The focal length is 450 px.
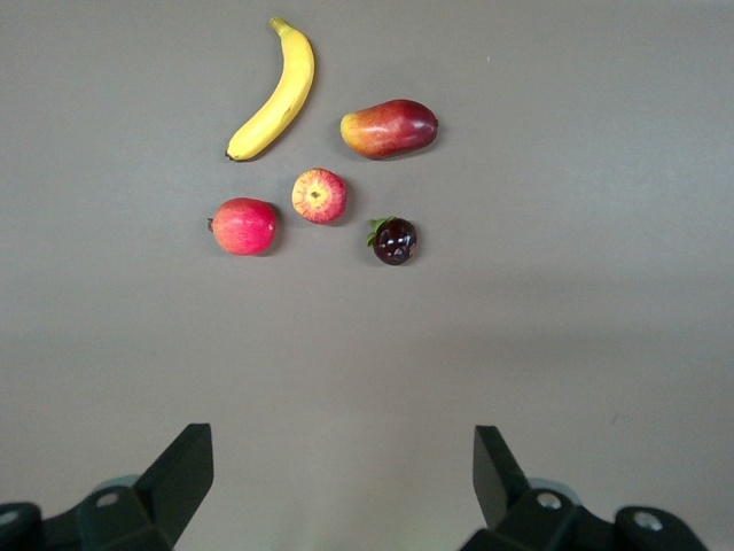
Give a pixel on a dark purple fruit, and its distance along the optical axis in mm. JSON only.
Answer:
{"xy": [395, 239], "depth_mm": 565}

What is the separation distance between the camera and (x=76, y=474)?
2.263ft

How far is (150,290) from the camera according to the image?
642 millimetres

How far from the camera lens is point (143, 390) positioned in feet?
2.181

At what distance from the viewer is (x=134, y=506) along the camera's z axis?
10.1 cm

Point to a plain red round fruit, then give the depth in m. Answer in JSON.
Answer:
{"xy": [243, 225], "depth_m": 0.556}

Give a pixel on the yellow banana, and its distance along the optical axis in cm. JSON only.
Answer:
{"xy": [276, 91], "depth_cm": 56.5}

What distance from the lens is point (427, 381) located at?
2.100 feet

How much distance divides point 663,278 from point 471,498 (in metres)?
0.417

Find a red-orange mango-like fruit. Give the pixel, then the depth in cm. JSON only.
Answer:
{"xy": [390, 127], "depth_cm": 54.1}

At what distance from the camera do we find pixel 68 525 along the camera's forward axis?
10.2cm

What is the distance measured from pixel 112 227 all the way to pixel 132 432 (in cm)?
31.0

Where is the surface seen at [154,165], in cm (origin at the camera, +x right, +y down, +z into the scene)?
(-30.2, -16.0, 61.7)

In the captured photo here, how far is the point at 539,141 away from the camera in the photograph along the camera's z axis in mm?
586

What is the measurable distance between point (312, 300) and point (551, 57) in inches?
17.75

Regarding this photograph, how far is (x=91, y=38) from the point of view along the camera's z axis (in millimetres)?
598

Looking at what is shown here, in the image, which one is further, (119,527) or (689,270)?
(689,270)

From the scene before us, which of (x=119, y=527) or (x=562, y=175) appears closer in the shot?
(x=119, y=527)

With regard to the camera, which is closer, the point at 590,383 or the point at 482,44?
the point at 482,44

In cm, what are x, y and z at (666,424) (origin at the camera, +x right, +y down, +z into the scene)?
(42.3, 20.5, 63.0)

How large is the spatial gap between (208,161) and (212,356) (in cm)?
27.9
